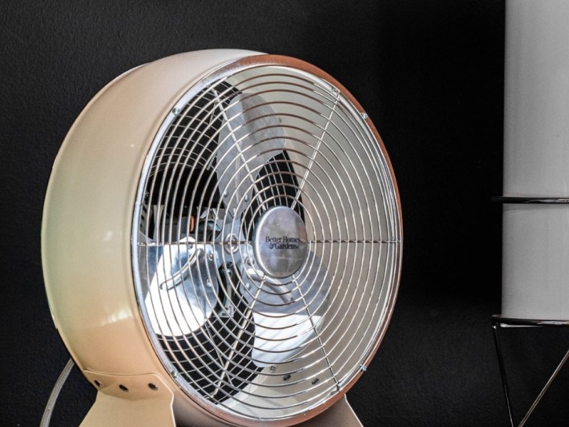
**Question:** From end to end, how long is the fan blade at (246, 147)? Spell it out.
**Answer:** Eight centimetres

**Question:** Find the true width of the fan hub at (280, 242). Spell it out.
**Answer:** Five centimetres

